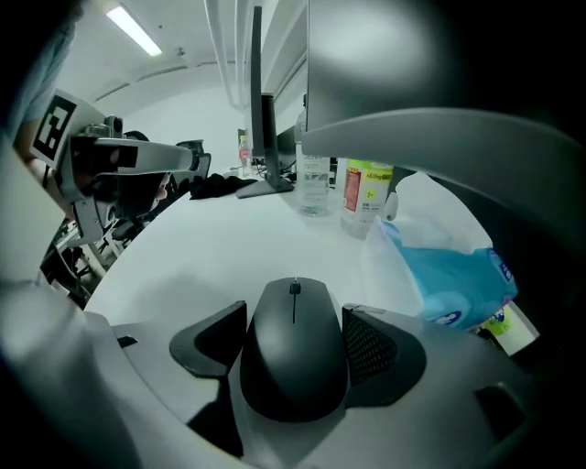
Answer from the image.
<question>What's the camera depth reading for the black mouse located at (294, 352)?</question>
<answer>roughly 2.3 in</answer>
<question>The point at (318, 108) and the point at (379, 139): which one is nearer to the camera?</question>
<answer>the point at (379, 139)</answer>
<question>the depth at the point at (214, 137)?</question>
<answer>roughly 81.0 in</answer>
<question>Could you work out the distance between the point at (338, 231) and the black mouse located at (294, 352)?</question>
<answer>roughly 7.2 in</answer>
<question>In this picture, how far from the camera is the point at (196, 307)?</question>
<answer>roughly 4.2 in</answer>
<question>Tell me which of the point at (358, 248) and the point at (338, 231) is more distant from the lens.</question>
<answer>the point at (338, 231)</answer>
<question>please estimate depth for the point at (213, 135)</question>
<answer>roughly 79.8 in</answer>
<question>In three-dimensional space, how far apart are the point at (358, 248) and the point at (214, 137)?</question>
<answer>roughly 120.1 in</answer>
